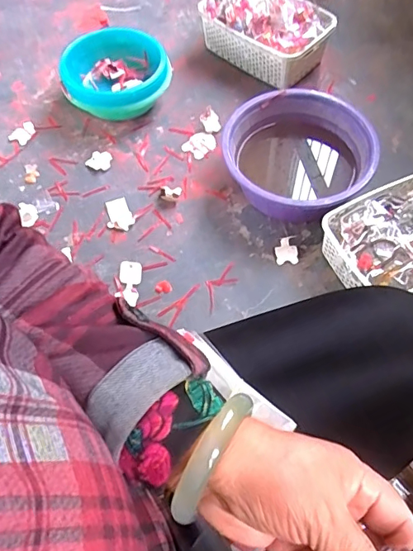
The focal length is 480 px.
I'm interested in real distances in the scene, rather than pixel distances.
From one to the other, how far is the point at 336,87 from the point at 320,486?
3.505ft

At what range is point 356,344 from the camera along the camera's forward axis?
1.301 feet

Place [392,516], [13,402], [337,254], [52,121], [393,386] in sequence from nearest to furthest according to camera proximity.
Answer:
[13,402]
[392,516]
[393,386]
[337,254]
[52,121]

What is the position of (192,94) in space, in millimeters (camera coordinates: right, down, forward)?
(-32, -428, 1125)

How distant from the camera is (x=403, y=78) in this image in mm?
1147

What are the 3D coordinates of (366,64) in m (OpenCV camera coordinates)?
(0.397, -0.526, 1.168)

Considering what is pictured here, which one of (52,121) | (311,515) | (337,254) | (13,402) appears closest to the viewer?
(13,402)

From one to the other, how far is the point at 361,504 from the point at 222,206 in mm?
765

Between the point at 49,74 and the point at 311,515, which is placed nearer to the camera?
the point at 311,515

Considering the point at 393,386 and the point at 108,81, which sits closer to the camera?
the point at 393,386

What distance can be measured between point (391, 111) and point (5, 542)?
45.75 inches

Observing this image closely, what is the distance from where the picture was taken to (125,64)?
1105 mm

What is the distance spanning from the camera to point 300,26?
1.03 m

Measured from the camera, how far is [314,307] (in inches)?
16.69

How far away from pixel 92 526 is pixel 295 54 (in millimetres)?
1050

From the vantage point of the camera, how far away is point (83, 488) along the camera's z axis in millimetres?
198

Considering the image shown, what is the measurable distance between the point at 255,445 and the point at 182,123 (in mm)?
939

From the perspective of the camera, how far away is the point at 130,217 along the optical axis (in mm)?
957

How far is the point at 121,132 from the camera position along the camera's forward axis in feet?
3.52

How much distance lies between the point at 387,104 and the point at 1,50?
97.5cm

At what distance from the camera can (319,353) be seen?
403 millimetres

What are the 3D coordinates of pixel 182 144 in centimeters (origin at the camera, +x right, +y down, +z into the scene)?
(-5.2, -29.0, 105.3)

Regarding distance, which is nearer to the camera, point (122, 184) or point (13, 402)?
point (13, 402)
